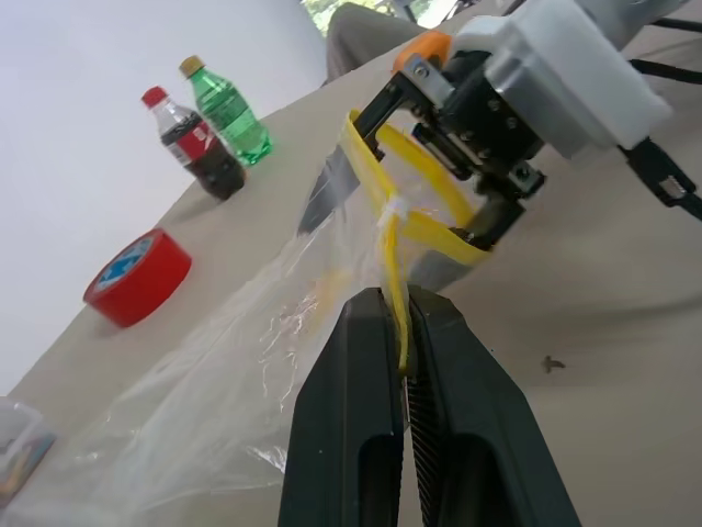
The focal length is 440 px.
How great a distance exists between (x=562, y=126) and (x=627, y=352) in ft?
0.277

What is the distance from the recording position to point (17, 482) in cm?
33.5

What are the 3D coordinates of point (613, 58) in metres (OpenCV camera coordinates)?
(0.068, -0.054, 0.111)

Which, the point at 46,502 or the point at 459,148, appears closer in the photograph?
the point at 459,148

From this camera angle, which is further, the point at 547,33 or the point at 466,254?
the point at 466,254

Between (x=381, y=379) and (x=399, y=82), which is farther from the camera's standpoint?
(x=399, y=82)

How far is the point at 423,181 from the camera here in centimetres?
18.3

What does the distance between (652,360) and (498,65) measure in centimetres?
11.1

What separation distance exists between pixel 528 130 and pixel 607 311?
7.9 centimetres

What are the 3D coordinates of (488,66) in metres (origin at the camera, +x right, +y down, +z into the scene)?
(0.043, -0.062, 0.133)

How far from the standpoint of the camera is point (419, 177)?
0.182m

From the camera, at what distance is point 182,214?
66.3 cm

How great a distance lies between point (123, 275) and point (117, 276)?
12 mm

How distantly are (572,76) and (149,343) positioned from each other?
39.6 centimetres

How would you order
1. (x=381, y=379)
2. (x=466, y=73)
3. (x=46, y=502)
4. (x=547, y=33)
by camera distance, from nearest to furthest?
(x=381, y=379) < (x=547, y=33) < (x=466, y=73) < (x=46, y=502)

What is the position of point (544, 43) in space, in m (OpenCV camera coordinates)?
(0.052, -0.060, 0.114)

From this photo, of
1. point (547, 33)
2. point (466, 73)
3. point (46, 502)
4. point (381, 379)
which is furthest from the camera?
point (46, 502)

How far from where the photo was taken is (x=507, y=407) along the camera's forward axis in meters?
0.063

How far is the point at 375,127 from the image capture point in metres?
0.165

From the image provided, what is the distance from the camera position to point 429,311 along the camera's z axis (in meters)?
0.078

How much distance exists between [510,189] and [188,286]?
1.218ft

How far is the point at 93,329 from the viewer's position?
519mm

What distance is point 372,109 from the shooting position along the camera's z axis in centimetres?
16.7
